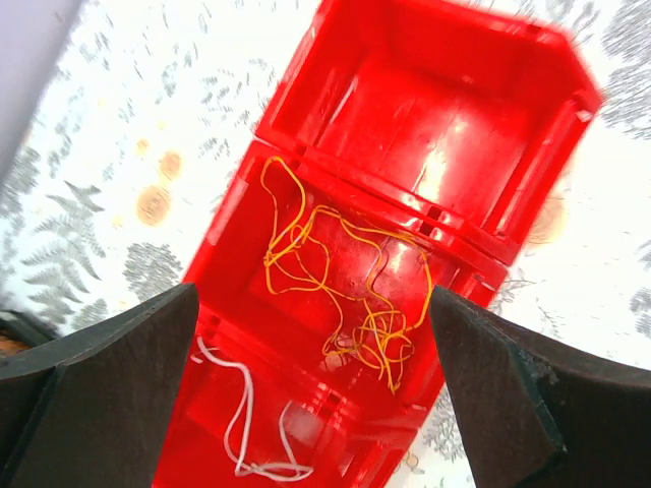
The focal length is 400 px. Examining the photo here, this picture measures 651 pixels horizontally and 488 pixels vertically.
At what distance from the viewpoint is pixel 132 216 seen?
37.0cm

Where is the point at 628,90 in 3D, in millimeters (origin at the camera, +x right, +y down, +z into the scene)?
(210, -106, 267)

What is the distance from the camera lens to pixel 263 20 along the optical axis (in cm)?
34.4

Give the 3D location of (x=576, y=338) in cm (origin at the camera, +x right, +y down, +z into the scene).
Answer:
(17.5, 6.1, 26.7)

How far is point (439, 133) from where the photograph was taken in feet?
0.97

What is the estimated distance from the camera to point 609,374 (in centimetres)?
7.0

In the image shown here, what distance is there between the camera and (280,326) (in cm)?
28.6

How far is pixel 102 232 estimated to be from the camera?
0.38m

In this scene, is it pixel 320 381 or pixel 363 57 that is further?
pixel 363 57

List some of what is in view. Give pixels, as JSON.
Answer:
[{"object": "white cable", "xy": [244, 427]}]

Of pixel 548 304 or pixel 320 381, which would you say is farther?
pixel 548 304

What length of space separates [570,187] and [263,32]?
0.899ft

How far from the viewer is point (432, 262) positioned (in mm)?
289

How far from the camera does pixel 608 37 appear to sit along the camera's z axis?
0.892 ft

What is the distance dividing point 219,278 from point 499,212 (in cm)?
19.0

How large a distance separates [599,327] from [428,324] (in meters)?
0.11

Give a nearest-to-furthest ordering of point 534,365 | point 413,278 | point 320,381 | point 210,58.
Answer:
point 534,365 → point 320,381 → point 413,278 → point 210,58

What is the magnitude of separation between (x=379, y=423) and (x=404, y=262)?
0.12 metres
